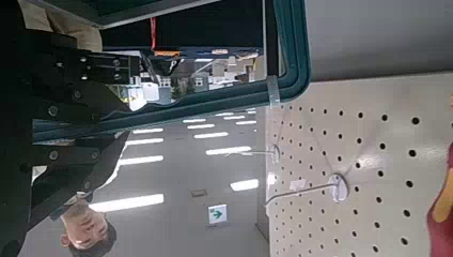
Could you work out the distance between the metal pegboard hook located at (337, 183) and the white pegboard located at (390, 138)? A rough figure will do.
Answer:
Around 0.10 m
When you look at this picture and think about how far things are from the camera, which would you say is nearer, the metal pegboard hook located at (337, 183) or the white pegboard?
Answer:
The white pegboard
